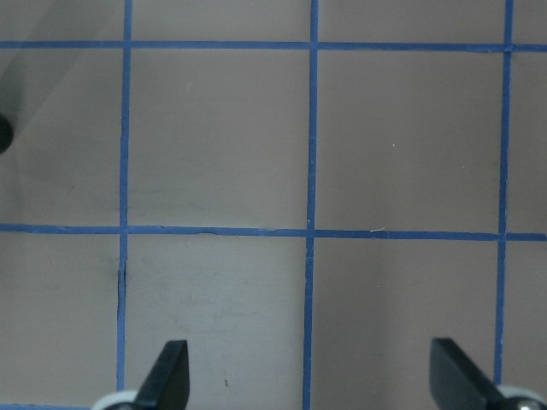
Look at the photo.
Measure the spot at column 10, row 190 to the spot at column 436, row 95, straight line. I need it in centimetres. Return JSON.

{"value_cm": 56.2}

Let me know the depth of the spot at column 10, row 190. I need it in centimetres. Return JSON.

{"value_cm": 51.5}

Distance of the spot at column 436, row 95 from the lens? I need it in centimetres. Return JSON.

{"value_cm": 49.9}

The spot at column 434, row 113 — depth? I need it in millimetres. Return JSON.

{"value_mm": 499}

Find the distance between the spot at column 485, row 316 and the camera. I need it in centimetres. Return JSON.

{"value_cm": 49.7}

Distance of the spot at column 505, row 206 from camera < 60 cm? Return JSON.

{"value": true}

